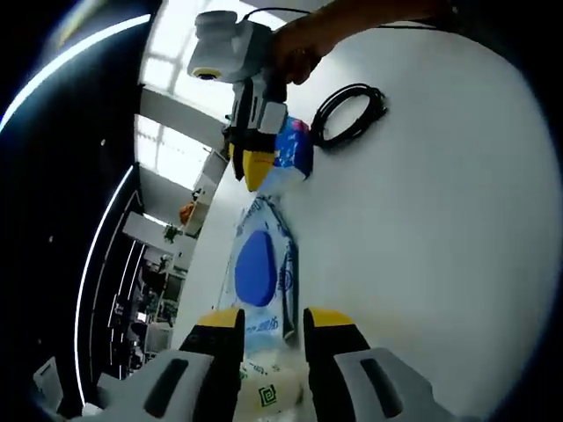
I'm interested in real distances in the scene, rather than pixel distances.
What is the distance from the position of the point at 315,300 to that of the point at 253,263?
0.364ft

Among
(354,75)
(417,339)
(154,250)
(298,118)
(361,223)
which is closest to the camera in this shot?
(417,339)

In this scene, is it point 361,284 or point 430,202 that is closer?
point 430,202

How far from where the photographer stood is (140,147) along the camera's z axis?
333.2 centimetres

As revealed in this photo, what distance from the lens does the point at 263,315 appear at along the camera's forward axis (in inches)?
7.49

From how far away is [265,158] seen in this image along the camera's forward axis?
19.0 centimetres

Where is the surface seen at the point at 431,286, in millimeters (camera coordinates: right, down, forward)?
(98, 41, 84)

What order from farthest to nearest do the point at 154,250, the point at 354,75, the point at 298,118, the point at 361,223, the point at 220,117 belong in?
the point at 154,250 → the point at 220,117 → the point at 298,118 → the point at 354,75 → the point at 361,223

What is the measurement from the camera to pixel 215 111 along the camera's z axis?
2617 millimetres

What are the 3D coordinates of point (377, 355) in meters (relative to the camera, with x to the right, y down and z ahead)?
(0.040, 0.054, 0.053)

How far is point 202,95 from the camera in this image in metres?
2.336

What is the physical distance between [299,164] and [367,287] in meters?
0.187

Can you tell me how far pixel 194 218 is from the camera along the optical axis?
2.892 meters

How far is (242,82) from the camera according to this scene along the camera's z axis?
0.171 meters

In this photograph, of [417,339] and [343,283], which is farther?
[343,283]

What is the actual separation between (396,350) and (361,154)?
0.195 m

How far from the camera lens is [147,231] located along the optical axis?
425.5 centimetres

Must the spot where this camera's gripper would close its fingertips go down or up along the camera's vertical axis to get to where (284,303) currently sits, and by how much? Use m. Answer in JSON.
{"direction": "down", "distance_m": 0.031}

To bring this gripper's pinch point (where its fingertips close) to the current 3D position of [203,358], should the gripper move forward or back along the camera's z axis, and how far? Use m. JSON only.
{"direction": "back", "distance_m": 0.071}

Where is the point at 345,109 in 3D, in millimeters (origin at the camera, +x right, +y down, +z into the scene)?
(109, -186, 253)

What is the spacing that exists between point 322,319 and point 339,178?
0.537 feet

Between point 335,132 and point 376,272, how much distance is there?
0.707 feet

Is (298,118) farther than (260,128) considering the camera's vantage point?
Yes

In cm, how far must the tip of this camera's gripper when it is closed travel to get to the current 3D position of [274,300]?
7.1

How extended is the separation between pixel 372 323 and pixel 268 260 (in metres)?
0.143

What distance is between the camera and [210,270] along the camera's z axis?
49.5cm

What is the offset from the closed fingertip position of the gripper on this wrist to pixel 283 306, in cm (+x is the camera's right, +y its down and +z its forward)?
(0.7, 3.3, 4.7)
